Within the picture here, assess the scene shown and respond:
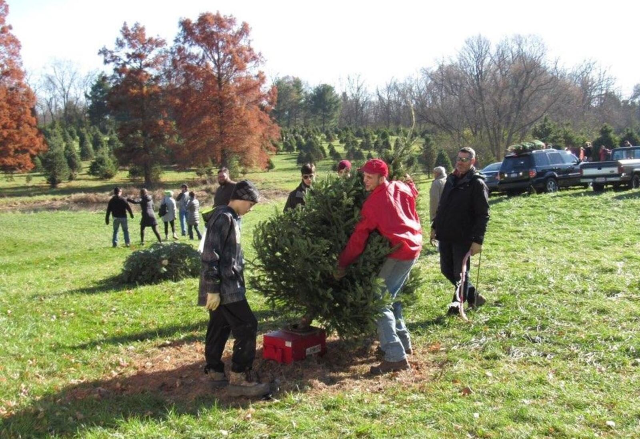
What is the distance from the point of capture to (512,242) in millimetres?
12414

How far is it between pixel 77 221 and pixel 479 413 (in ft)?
88.5

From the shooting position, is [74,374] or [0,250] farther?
[0,250]

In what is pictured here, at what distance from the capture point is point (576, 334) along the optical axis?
607cm

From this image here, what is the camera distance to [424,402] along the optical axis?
185 inches

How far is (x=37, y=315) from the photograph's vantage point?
29.2 ft

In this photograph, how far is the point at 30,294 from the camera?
441 inches

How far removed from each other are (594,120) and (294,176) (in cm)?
3618

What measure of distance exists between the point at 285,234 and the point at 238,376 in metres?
1.39

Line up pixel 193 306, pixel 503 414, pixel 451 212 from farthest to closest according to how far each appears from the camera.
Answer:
pixel 193 306 > pixel 451 212 > pixel 503 414

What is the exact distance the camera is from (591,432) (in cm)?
399

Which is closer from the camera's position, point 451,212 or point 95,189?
point 451,212

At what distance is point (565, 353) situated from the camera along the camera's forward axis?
563cm

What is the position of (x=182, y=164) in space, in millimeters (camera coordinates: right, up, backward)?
(-11037, 4450, -46781)

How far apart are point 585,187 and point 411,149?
18803mm

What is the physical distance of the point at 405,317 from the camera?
730cm

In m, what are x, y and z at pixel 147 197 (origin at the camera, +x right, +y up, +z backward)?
(-5.91, 0.76, -19.91)

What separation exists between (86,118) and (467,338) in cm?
8035

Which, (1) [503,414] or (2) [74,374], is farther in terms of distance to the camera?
(2) [74,374]

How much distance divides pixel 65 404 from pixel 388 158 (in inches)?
153

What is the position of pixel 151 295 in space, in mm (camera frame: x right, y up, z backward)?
(-2916, -1315, -10047)

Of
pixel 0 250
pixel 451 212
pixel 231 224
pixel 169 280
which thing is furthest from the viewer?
pixel 0 250

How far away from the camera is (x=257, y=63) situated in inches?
1847
